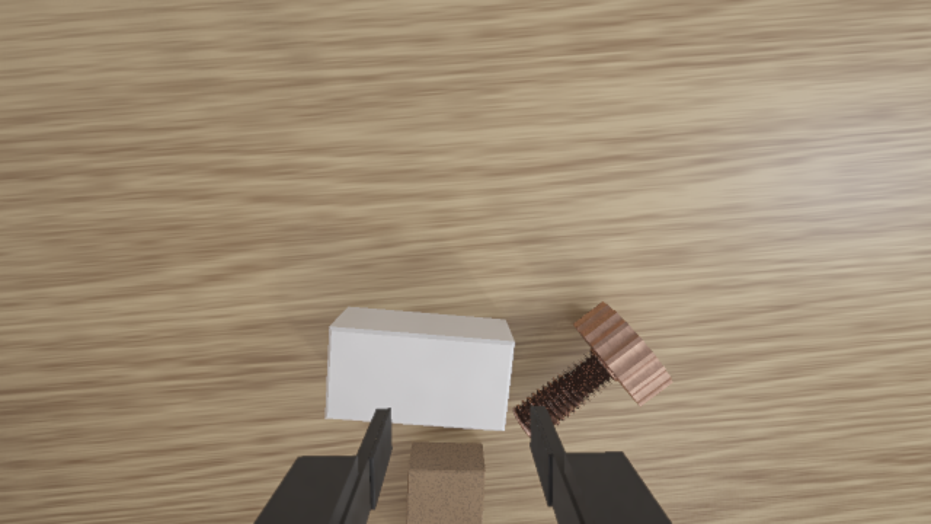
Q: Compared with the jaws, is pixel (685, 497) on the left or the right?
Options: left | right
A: right
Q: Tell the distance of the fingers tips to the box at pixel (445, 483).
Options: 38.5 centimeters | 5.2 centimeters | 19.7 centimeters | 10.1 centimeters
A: 10.1 centimeters
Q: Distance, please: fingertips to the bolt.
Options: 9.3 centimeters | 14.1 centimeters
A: 9.3 centimeters
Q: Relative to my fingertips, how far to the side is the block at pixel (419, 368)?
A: left by 1.8 centimeters
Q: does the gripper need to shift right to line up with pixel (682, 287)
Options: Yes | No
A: Yes
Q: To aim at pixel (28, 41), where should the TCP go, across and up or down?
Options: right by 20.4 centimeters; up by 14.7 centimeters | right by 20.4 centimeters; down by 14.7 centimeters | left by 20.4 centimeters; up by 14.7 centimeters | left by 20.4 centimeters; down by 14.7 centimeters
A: left by 20.4 centimeters; up by 14.7 centimeters
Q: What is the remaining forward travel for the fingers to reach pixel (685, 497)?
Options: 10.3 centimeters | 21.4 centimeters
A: 10.3 centimeters
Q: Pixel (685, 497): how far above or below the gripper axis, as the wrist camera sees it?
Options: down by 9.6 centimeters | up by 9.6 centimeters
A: down by 9.6 centimeters
